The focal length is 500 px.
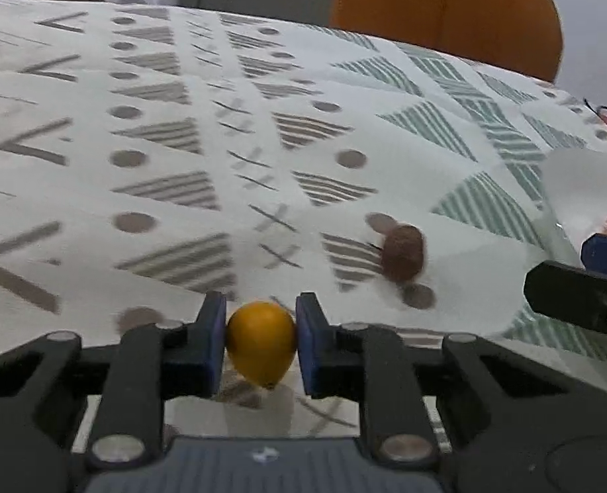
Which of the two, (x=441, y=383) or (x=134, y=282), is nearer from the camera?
(x=441, y=383)

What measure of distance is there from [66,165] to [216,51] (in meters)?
0.177

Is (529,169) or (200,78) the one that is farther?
(529,169)

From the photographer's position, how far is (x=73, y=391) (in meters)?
0.085

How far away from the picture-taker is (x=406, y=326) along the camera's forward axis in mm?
215

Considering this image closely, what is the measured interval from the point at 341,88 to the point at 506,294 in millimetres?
193

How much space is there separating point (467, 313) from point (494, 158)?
0.162 meters

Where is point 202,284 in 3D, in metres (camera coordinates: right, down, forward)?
(-0.041, 0.016, 0.198)

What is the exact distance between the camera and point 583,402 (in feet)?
0.225

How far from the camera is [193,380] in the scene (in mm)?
99

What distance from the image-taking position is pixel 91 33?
0.325 meters

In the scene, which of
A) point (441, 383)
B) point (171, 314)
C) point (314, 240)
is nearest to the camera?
point (441, 383)

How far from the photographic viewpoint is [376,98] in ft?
1.155

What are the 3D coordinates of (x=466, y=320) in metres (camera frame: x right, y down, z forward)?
(0.078, 0.037, 0.226)

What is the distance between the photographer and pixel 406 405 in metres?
0.075

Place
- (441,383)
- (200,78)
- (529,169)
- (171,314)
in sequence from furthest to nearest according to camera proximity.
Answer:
(529,169) > (200,78) > (171,314) > (441,383)

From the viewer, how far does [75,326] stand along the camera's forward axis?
0.169 meters

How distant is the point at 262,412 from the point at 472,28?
0.782m

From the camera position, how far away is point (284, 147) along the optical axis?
27.5 centimetres

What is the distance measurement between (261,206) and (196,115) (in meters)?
0.082

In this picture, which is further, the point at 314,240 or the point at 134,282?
the point at 314,240

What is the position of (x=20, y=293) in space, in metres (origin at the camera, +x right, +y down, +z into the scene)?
(-0.107, 0.021, 0.165)

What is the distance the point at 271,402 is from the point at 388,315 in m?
0.071
